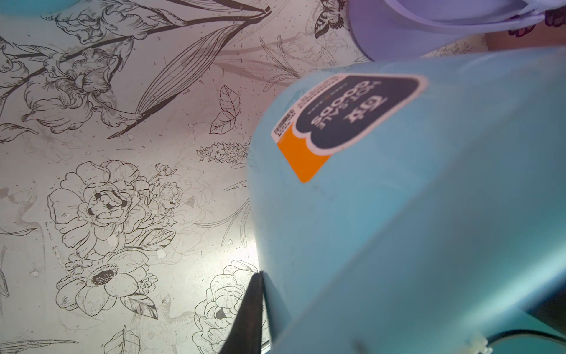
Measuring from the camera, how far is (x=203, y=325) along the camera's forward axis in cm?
27.1

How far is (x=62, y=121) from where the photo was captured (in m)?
0.228

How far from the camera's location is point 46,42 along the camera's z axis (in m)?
0.223

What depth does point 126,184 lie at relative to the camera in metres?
0.245

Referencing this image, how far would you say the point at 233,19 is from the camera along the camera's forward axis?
0.911ft

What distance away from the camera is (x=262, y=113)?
29.1cm

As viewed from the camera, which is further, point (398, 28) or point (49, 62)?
point (398, 28)

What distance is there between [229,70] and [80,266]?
0.293 meters

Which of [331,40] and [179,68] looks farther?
[331,40]

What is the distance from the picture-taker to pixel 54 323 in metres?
0.227

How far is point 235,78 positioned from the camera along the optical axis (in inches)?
11.00

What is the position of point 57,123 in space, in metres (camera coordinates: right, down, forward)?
(-0.248, -0.054, 0.226)

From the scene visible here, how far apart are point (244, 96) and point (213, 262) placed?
0.221 metres

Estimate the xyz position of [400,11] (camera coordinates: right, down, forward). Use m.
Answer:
(0.144, -0.173, 0.225)

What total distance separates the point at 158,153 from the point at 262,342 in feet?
0.825

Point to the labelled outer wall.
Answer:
(398, 199)

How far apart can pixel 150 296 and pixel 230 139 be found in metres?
0.216

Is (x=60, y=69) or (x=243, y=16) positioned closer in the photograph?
(x=60, y=69)
